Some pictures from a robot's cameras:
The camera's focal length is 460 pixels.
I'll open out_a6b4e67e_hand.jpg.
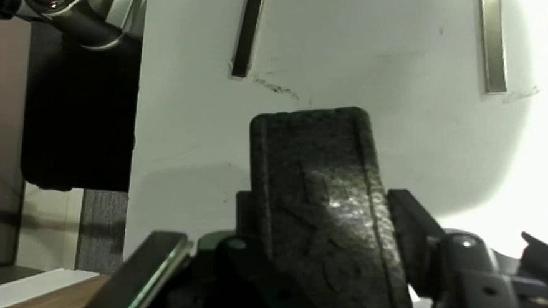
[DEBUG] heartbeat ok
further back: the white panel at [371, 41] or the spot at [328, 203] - The white panel at [371, 41]
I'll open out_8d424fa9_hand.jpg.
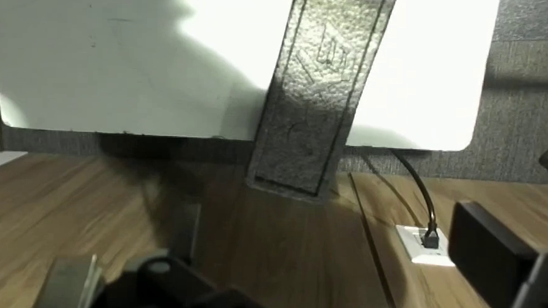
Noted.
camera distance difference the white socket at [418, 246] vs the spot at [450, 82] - 544 millimetres
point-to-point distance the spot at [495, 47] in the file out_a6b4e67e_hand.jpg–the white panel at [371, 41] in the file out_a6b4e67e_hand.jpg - 66 millimetres
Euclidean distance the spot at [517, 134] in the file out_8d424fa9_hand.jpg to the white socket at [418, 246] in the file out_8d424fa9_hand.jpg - 521 millimetres
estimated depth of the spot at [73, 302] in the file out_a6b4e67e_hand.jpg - 1057 millimetres
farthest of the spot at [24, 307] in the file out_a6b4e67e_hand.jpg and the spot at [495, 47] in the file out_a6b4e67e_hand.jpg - The spot at [24, 307] in the file out_a6b4e67e_hand.jpg
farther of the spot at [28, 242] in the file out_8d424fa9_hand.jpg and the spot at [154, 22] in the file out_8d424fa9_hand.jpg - The spot at [28, 242] in the file out_8d424fa9_hand.jpg
